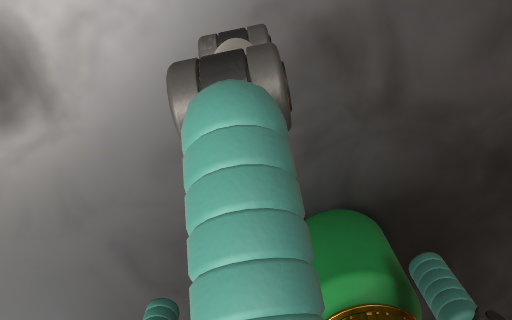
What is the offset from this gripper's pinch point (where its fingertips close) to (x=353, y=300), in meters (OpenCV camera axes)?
(0.036, 0.038, 0.014)

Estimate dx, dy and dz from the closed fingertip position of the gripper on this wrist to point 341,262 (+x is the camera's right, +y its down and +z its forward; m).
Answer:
(0.034, 0.025, 0.029)

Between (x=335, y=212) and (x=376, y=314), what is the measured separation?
3.01 inches

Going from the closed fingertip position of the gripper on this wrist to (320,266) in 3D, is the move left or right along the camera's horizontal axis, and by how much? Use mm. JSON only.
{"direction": "right", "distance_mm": 24}

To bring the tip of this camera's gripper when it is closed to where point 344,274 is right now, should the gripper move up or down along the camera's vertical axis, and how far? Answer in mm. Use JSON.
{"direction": "down", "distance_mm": 28}

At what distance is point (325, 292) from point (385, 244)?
5.4cm

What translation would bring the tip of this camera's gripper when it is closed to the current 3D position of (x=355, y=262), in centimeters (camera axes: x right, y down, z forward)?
(4.0, 2.4, 2.7)

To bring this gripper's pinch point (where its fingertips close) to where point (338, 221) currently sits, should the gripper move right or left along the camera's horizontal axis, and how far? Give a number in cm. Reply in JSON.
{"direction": "right", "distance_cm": 3.9}

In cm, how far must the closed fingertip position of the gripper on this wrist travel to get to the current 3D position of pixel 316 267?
5.0

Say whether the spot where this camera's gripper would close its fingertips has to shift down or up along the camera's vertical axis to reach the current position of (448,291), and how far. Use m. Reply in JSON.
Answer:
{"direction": "down", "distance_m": 0.025}

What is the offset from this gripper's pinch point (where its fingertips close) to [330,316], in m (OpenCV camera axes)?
(0.025, 0.045, 0.011)

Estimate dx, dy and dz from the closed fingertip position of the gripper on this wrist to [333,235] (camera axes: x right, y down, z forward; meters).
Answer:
(0.034, 0.015, 0.050)

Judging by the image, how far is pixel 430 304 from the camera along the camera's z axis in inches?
6.42

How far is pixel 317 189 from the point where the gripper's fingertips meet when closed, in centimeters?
7.8

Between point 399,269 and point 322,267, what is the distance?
41mm

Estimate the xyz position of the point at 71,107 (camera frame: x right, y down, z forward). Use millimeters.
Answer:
(-102, -29, 221)

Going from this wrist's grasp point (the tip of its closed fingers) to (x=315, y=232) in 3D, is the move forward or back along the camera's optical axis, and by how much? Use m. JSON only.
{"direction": "forward", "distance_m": 0.059}

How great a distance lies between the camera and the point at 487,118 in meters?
0.229

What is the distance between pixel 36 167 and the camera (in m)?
0.235

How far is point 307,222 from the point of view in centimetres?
24.6
